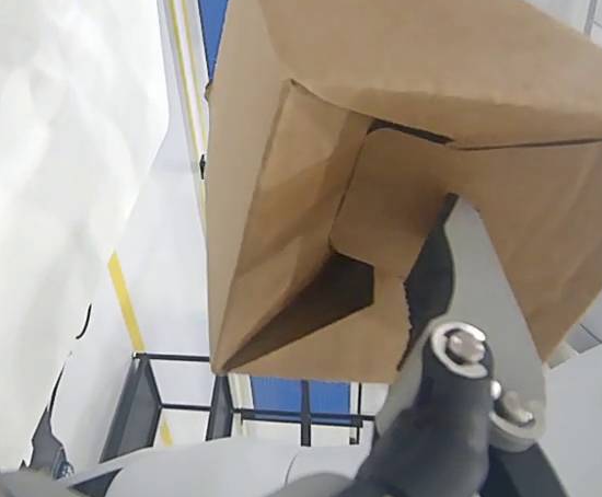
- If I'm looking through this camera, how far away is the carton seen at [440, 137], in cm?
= 11.2
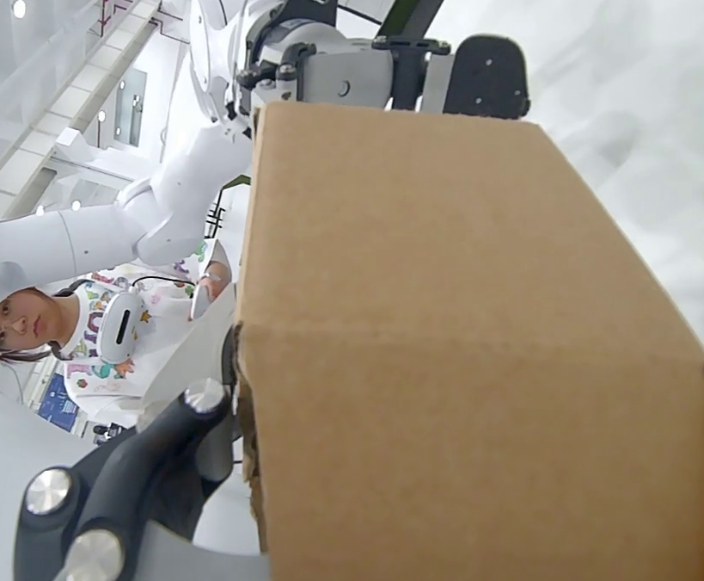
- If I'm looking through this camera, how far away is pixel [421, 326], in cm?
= 7.5
